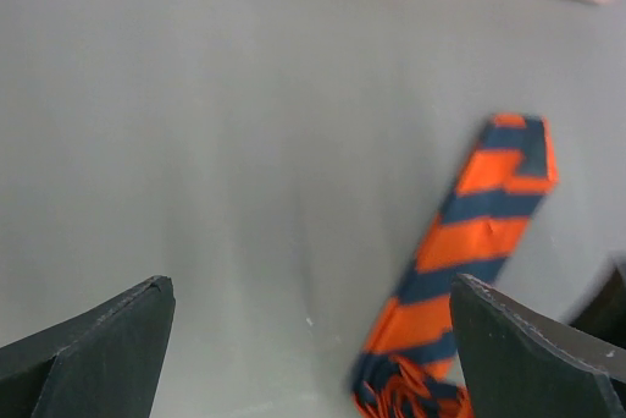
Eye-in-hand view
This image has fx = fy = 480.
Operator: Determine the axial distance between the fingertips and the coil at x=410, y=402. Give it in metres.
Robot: 0.01 m.
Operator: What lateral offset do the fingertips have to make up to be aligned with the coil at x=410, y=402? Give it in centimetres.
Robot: Right by 5 cm.
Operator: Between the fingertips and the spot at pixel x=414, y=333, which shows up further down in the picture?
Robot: The spot at pixel x=414, y=333.
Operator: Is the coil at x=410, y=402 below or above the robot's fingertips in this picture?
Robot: Below.
